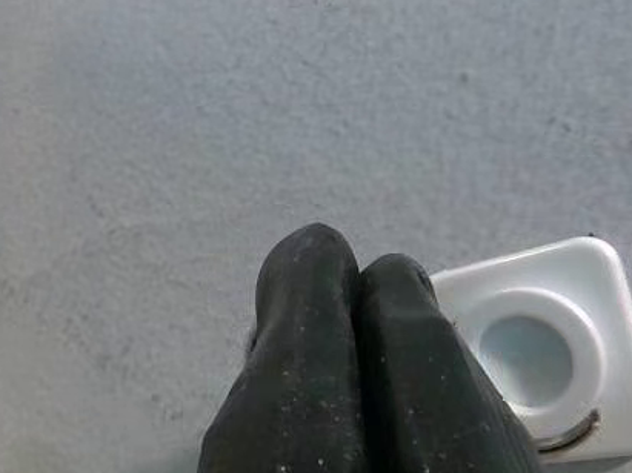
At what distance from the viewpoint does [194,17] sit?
16.4 cm

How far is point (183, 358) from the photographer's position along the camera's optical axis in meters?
0.167

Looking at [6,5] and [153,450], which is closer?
[153,450]

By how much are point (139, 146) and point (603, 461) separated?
137mm

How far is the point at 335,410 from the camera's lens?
0.059 meters

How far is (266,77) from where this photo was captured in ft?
0.503

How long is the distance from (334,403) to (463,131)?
0.270ft

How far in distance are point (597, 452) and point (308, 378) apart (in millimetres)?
76

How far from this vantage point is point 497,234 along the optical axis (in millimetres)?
124

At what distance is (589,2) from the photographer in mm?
116

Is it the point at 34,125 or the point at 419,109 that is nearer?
the point at 419,109

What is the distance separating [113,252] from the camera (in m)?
0.179

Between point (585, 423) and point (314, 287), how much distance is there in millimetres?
62

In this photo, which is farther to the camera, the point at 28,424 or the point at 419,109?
the point at 28,424

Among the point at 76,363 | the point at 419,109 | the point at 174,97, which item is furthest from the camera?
the point at 76,363

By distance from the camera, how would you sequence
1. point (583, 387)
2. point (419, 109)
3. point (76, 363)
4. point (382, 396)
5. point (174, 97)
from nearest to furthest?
point (382, 396), point (583, 387), point (419, 109), point (174, 97), point (76, 363)

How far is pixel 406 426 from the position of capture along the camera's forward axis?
2.35 inches

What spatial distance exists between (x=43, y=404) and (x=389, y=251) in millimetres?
131

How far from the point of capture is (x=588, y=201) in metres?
0.116

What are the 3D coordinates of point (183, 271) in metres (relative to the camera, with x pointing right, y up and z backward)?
(-0.035, -0.009, -0.166)

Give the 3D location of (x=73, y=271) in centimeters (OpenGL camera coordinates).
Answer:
(-7.4, -1.1, -18.8)

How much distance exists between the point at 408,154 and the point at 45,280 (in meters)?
0.125

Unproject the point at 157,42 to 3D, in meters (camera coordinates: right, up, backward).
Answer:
(-0.043, 0.053, -0.171)
